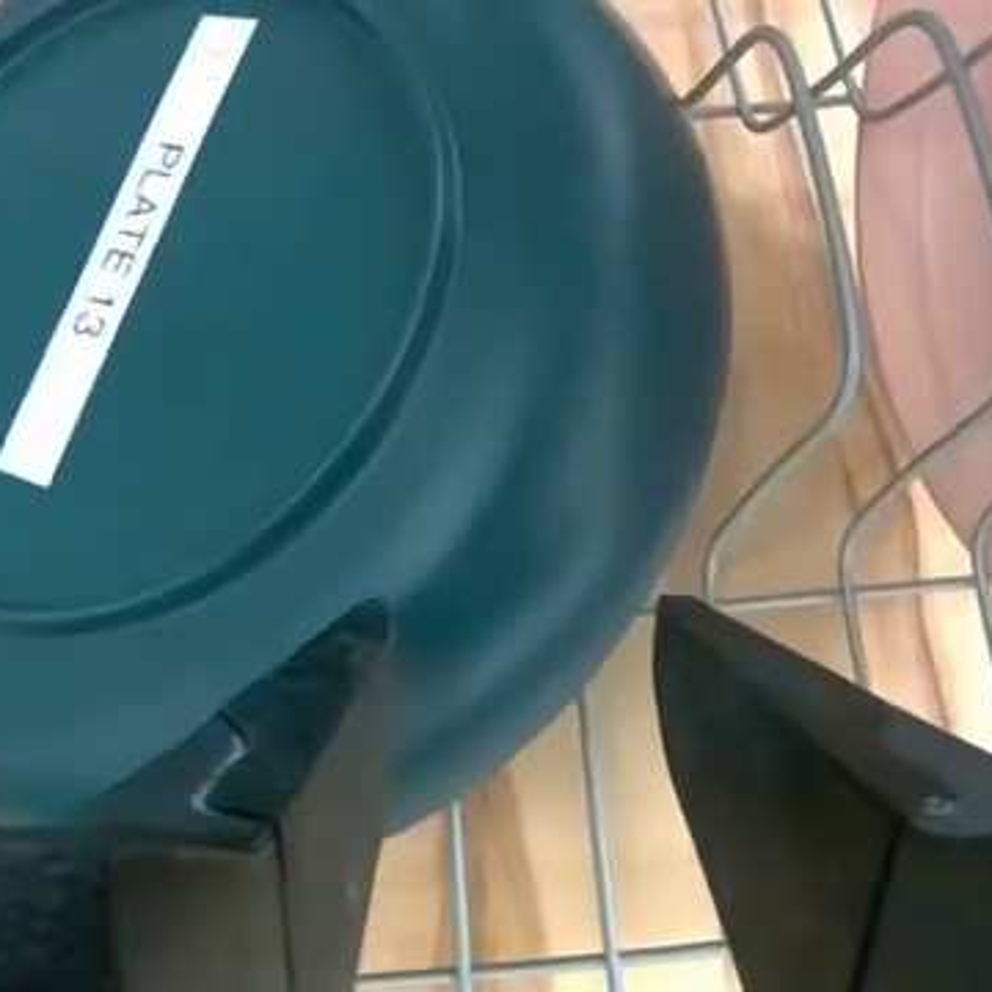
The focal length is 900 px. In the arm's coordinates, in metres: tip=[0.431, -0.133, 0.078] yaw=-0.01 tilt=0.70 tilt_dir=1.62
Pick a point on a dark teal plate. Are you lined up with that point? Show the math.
Dark teal plate: at (389, 403)
Going straight down, the gripper lands at: (553, 644)
Gap right in the picture ≈ -0.020 m
Gap up in the picture ≈ 0.031 m
Picture right, in the arm's axes = (cos(yaw), sin(yaw)) = (cos(-0.01), sin(-0.01)) = (1.000, -0.010)
Picture up, in the arm's axes = (-sin(yaw), cos(yaw)) = (0.010, 1.000)
Move = gap right × picture right + gap up × picture up = -0.020 × (1.000, -0.010) + 0.031 × (0.010, 1.000) = (-0.020, 0.031) m
New position = tip + move = (0.431, -0.133) + (-0.020, 0.031) = (0.411, -0.102) m
Distance to move = √((-0.020)² + 0.031²) = 0.037 m
Lined up (within 0.02 m)? 0.037 ≥ 0.02, so no
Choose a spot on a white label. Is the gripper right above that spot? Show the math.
White label: at (59, 395)
Going straight down, the gripper lands at: (553, 644)
Gap right in the picture ≈ -0.074 m
Gap up in the picture ≈ 0.040 m
Picture right, in the arm's axes = (cos(yaw), sin(yaw)) = (cos(-0.01), sin(-0.01)) = (1.000, -0.010)
Picture up, in the arm's axes = (-sin(yaw), cos(yaw)) = (0.010, 1.000)
Move = gap right × picture right + gap up × picture up = -0.074 × (1.000, -0.010) + 0.040 × (0.010, 1.000) = (-0.074, 0.041) m
New position = tip + move = (0.431, -0.133) + (-0.074, 0.041) = (0.357, -0.092) m
Distance to move = √((-0.074)² + 0.041²) = 0.085 m
Lined up (within 0.02 m)? 0.085 ≥ 0.02, so no
